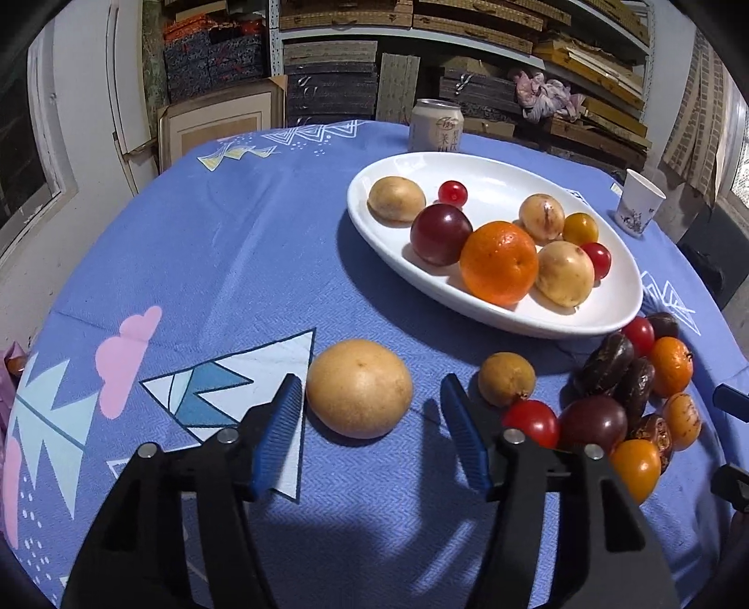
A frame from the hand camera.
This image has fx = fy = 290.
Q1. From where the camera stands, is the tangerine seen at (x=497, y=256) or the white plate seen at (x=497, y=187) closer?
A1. the tangerine

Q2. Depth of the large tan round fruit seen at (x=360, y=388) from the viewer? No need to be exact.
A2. around 0.11 meters

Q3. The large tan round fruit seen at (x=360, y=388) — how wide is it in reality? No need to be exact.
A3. around 0.04 meters

